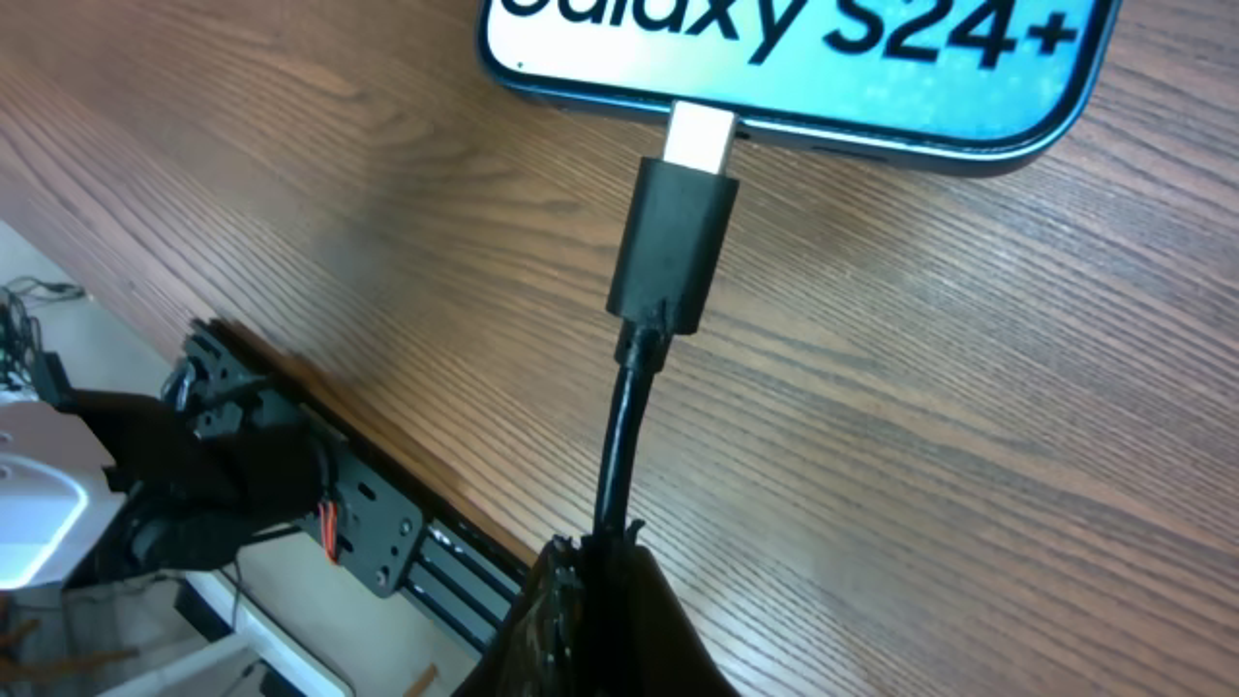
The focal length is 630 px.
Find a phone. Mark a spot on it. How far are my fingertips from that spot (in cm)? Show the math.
Where the fingertips would meet: pixel (612, 576), depth ≈ 9.5 cm
Phone: pixel (939, 86), depth ≈ 6.7 cm
Forward = object depth − fingertip depth = 6.7 − 9.5 = -2.8 cm
Right of the fingertips ≈ 3.5 cm
Down from the fingertips ≈ -6.3 cm
Straight-line distance = √(forward² + right² + down²) = √((-2.8)² + 3.5² + (-6.3)²) = 7.7 cm
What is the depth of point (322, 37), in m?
0.426
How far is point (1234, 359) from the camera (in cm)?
24.6
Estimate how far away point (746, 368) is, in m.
0.322
